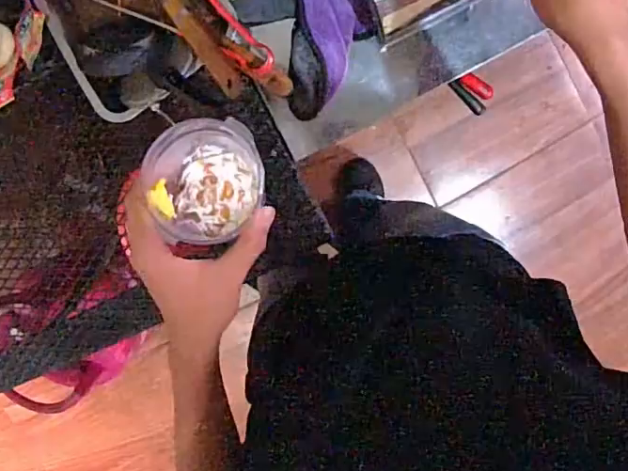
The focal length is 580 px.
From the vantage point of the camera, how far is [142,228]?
420mm

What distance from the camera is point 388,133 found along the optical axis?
59.40 inches

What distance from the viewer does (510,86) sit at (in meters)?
1.43

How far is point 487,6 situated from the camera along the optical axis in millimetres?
713

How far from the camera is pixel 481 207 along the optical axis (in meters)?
1.55

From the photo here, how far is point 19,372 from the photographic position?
814 mm

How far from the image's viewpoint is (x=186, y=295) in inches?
17.17

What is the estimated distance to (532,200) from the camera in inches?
60.19
